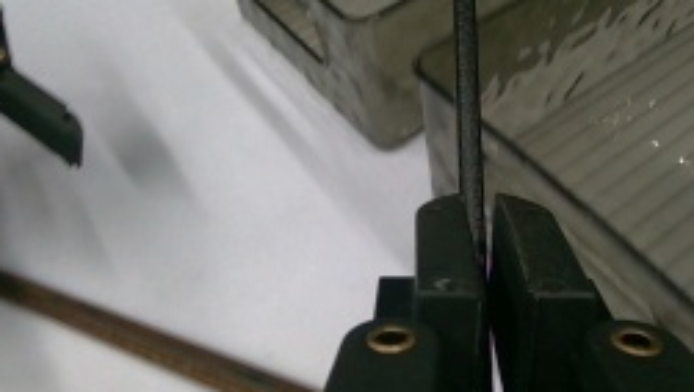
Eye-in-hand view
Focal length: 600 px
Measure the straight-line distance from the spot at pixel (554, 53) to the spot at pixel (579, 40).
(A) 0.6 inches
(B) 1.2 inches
A
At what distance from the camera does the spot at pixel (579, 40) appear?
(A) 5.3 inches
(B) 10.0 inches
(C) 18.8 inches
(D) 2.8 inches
B
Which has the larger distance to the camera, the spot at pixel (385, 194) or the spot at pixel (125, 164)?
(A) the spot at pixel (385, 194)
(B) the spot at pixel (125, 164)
B
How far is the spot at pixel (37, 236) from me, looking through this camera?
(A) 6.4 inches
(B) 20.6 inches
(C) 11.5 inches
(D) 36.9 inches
C
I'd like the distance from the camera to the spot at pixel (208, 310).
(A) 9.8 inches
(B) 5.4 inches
A
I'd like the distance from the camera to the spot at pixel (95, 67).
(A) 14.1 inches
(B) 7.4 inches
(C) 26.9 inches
A
